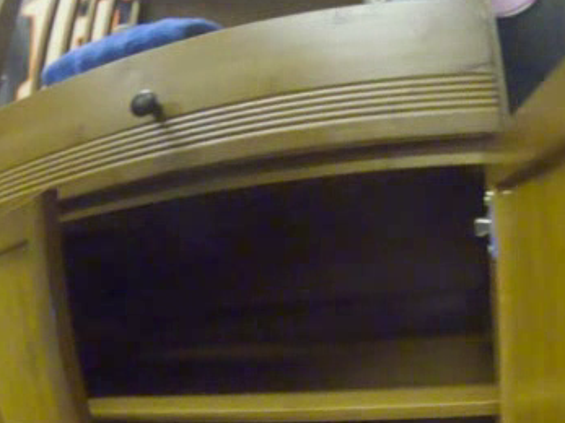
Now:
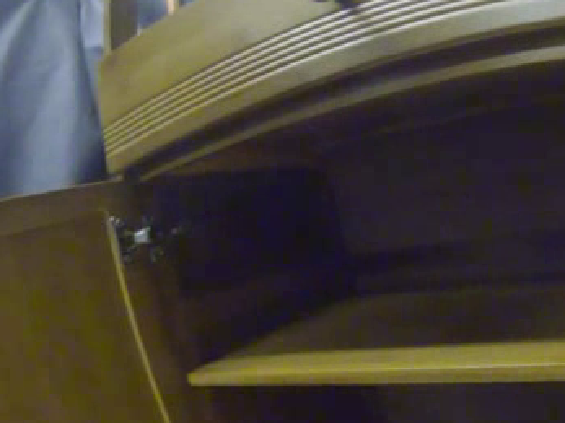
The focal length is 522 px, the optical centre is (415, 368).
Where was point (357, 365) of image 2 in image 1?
[145, 408]
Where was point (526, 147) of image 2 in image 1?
[303, 224]
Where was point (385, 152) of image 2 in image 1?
[186, 221]
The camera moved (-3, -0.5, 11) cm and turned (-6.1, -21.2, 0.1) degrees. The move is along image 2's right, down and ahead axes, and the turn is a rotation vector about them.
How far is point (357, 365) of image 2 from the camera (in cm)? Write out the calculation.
In image 1: (145, 408)
Lens distortion: too large to triangulate
Estimated depth ≈ 36.3 cm
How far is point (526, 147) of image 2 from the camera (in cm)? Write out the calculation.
In image 1: (303, 224)
Lens distortion: too large to triangulate
Estimated depth ≈ 51.7 cm
